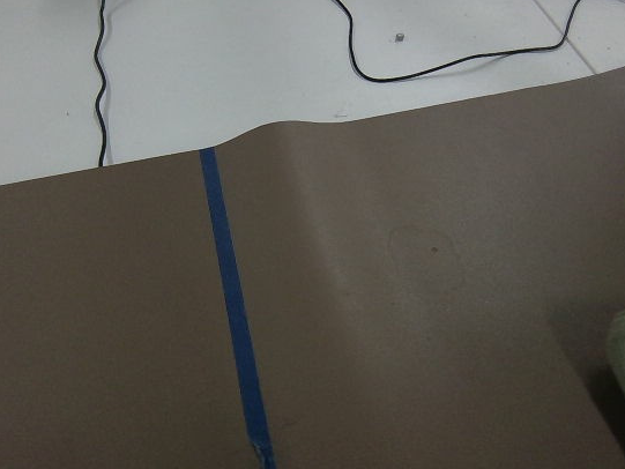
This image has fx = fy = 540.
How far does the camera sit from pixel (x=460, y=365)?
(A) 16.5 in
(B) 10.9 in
B
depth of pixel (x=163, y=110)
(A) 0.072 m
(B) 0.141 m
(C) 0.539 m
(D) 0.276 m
C
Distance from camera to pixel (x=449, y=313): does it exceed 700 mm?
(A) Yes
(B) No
B
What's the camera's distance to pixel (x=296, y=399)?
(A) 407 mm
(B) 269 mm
B
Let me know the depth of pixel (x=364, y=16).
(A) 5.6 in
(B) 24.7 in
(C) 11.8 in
B
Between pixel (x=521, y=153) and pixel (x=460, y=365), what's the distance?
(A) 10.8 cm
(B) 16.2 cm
B
